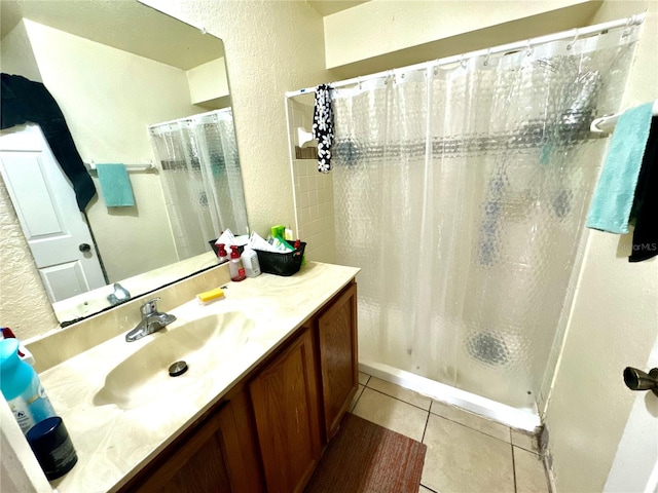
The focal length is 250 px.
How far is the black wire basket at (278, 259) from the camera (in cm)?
123.6
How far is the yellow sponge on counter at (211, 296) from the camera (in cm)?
102.8
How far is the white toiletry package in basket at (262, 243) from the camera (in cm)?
127.7
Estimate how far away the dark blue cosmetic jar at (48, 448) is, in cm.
42.7
